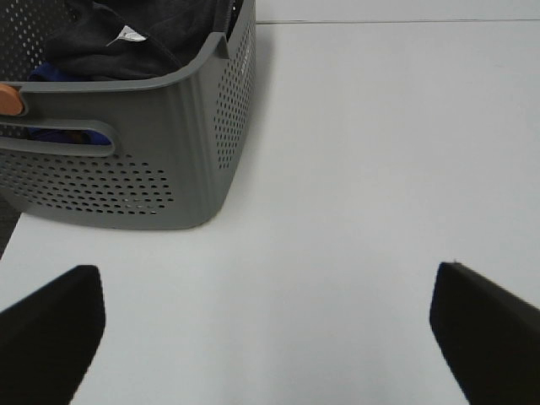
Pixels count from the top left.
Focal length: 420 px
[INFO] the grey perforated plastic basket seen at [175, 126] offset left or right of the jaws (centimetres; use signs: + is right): -6.7
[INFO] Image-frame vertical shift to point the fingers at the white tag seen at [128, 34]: up
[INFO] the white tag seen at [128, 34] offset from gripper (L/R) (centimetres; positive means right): -13.4
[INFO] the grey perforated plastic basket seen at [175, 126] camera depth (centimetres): 31.0
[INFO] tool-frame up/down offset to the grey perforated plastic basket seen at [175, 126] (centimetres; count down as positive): -0.2
